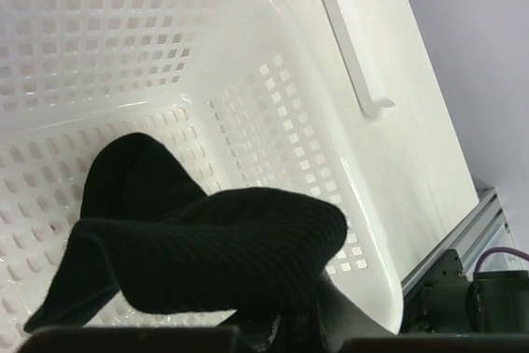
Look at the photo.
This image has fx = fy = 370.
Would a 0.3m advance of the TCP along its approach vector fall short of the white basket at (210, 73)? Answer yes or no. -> no
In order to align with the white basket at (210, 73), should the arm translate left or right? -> left
